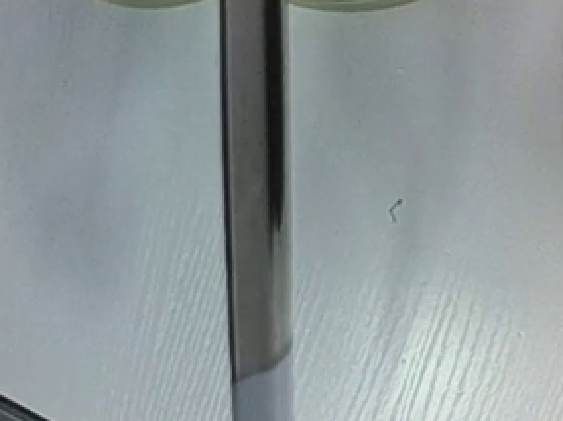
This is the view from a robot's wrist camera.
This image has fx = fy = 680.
Is the spot at pixel x=115, y=376 nearer to the camera than the spot at pixel x=550, y=146, or the other way round? Reply in plain English.
That's the spot at pixel x=550, y=146.
distance camera the spot at pixel x=355, y=366
Reply in plain English.
287 mm, roughly.
Check: the spot at pixel x=451, y=339 nearer than 140 mm to camera?
No
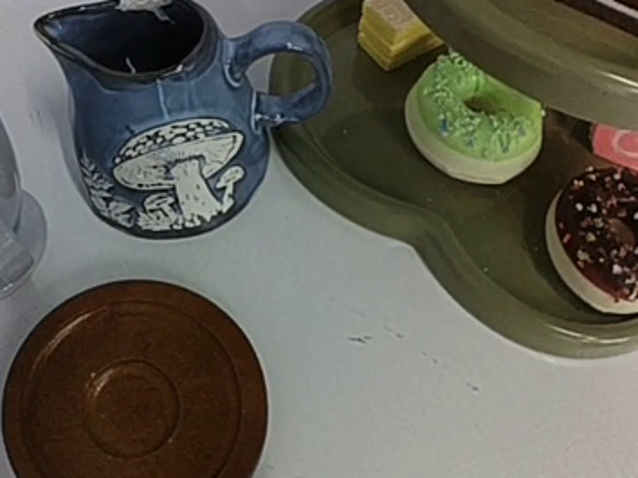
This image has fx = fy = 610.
Is the spot at pixel x=518, y=179 nearer to the camera than the spot at pixel x=626, y=69, or the other way round? Reply in plain English.
That's the spot at pixel x=626, y=69.
distance camera the spot at pixel x=170, y=11
Reply in plain English.
233 mm, roughly.
Check: the spot at pixel x=334, y=336 nearer than 190 mm to camera?
No
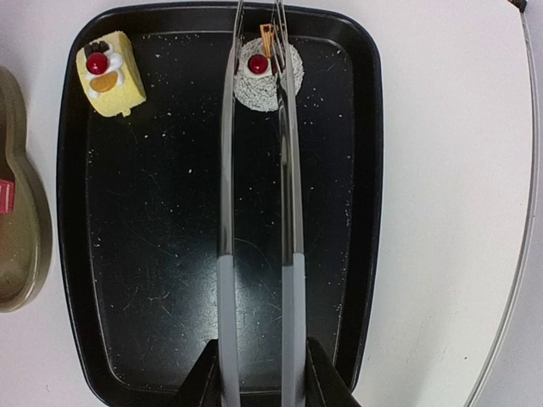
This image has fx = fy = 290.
distance camera the spot at pixel x=415, y=382
Reply in plain English.
254 mm, roughly.
Check: the spot at pixel x=19, y=138 nearer than 100 mm to camera?
No
